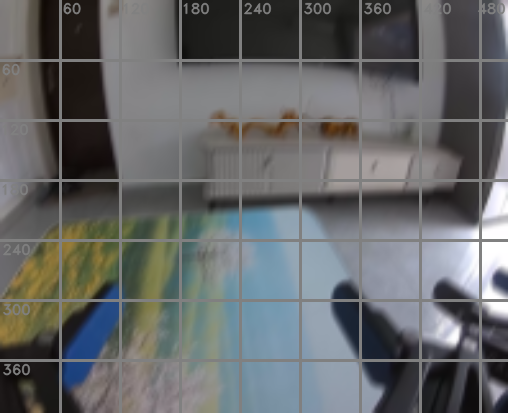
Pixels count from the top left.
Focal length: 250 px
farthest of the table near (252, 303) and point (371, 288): point (371, 288)
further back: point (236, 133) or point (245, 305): point (236, 133)
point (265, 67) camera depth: 1.247 metres
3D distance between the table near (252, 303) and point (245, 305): 0.009 metres
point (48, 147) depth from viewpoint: 1.736 metres
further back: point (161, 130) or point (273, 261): point (161, 130)
